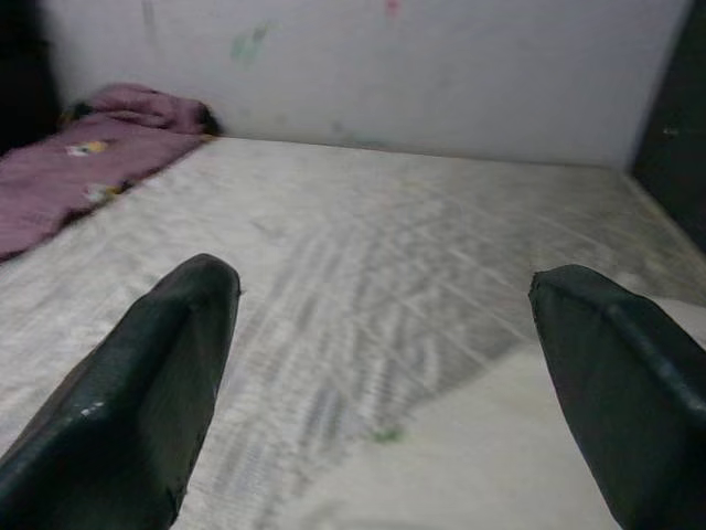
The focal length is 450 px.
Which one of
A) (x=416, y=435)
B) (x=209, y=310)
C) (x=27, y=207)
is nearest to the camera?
(x=209, y=310)

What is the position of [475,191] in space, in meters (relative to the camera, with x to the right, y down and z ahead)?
(0.295, -0.168, 1.075)

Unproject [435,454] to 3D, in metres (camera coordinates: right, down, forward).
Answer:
(0.065, 0.150, 0.352)

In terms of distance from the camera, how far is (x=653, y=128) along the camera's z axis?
108.0cm

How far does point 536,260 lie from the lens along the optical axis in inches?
32.61

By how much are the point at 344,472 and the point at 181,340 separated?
1.109 ft

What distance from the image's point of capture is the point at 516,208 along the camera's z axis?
1.002 metres

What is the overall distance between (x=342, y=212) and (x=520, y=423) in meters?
0.675

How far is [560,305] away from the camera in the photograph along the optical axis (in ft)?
0.295

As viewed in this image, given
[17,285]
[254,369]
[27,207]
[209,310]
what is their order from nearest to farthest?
[209,310] < [254,369] < [17,285] < [27,207]

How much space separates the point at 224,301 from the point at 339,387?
1.657 feet

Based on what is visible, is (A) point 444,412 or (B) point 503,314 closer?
(A) point 444,412

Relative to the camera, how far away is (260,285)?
29.59 inches

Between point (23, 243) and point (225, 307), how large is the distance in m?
0.963

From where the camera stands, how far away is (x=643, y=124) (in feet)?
3.713

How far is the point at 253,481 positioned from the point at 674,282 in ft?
2.474

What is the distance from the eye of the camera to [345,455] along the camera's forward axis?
0.492 metres

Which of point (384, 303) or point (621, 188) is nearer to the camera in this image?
point (384, 303)

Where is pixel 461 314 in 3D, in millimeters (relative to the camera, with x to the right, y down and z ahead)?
(169, 80, 698)

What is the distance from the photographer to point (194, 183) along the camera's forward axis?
3.620 feet

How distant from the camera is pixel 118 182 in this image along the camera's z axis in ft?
3.473

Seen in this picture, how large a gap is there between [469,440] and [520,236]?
620 millimetres

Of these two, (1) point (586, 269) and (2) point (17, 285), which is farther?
(2) point (17, 285)
